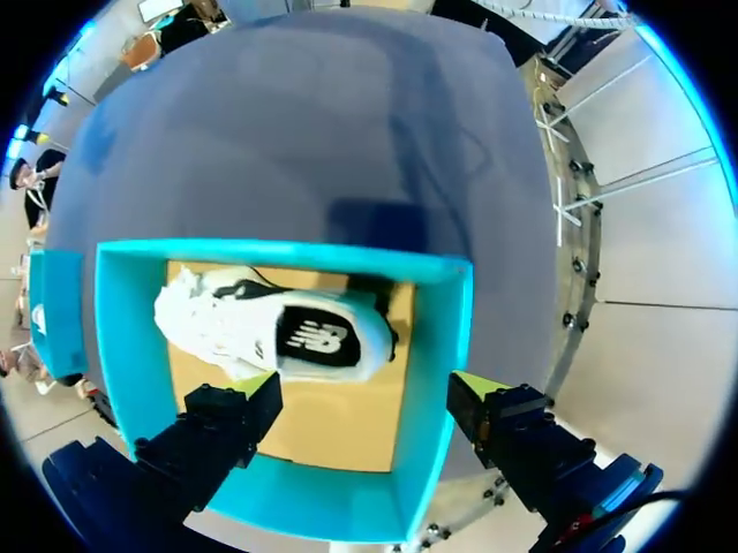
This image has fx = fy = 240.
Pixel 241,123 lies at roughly 11.2 inches from the camera.
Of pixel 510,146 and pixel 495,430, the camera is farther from pixel 510,146.
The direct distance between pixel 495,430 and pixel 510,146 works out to 15.8 inches.
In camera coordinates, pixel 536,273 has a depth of 11.6 inches.
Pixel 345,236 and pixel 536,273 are 10.9 inches apart.
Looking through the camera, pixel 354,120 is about 11.4 inches away.
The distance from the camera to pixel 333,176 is 11.3 inches.
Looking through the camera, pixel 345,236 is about 11.3 inches away.
